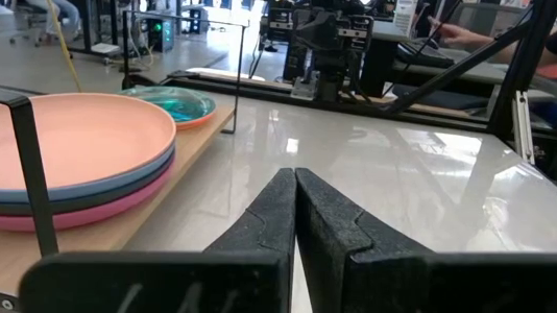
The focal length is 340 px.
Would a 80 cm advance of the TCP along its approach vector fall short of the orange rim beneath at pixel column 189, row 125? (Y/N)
N
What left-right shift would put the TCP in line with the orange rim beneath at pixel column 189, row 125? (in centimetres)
left 11.3
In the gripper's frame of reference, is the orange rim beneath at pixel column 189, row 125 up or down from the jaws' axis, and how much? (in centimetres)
down 10.0
